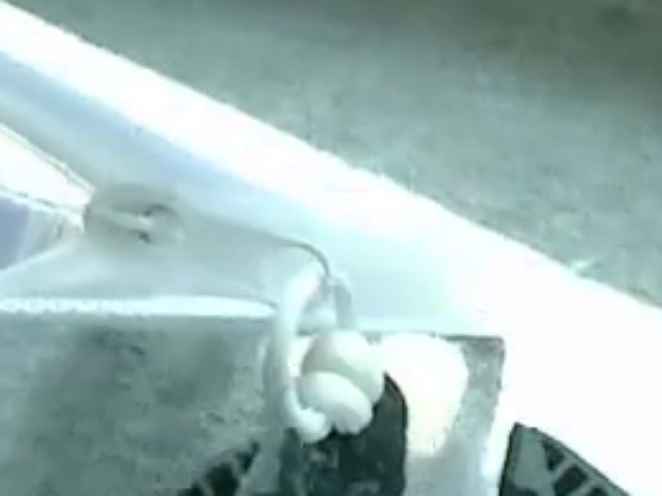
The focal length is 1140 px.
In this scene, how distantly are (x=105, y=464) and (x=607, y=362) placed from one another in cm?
13.9

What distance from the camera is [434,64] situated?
1.440 feet

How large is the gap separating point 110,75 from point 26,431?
7.07 inches

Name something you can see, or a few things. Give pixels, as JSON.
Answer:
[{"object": "black bead", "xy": [355, 464]}]

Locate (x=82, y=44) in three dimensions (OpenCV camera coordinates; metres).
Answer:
(-0.100, -0.082, 0.469)

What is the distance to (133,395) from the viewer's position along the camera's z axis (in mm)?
321

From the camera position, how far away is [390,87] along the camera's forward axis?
0.428 m

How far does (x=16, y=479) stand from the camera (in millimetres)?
302

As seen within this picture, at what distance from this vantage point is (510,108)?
41.4 cm

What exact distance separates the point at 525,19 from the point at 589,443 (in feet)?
0.714

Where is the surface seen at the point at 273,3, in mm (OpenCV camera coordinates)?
(-24, -103, 482)

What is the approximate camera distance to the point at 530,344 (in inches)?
12.77

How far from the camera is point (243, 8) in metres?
0.482

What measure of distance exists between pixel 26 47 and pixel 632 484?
12.04 inches

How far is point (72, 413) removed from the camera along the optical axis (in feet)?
1.043
